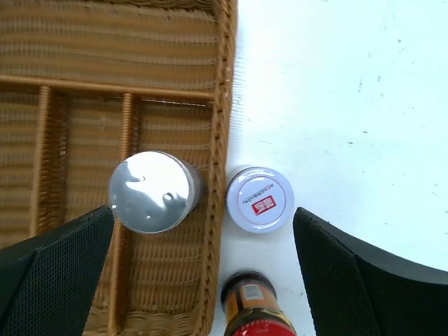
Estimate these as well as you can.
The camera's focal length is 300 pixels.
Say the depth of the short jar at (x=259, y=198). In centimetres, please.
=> 27.4 cm.
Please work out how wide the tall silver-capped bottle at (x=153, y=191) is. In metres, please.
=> 0.060 m.
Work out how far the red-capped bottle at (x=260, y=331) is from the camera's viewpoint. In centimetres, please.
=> 23.9 cm.
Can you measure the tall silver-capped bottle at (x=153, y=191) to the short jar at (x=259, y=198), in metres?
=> 0.105 m.
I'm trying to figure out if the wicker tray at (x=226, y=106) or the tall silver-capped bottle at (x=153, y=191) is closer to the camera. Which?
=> The tall silver-capped bottle.
